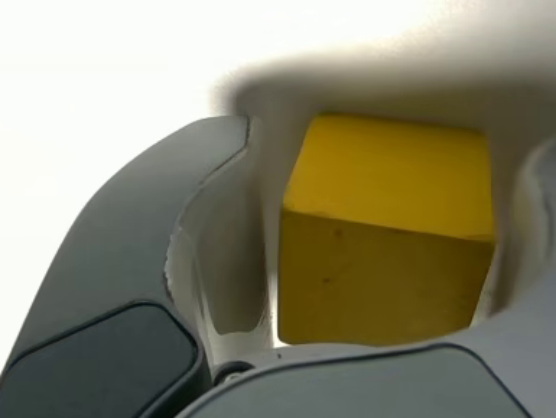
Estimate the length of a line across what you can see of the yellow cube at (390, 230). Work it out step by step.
True span ~ 3.9 cm
Endpoints: (281, 228), (493, 232)
Apparent span = sqrt((493 - 281)**2 + (232 - 228)**2) = 212 px
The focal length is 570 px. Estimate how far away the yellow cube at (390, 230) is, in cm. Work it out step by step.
Depth = focal length * true span / apparent span = 570 * 3.9 / 212 = 10.5 cm
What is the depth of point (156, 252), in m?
0.082
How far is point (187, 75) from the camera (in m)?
0.142
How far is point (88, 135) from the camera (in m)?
0.161
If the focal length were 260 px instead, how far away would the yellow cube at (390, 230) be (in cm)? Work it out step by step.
Depth = focal length * true span / apparent span = 260 * 3.9 / 212 = 4.8 cm
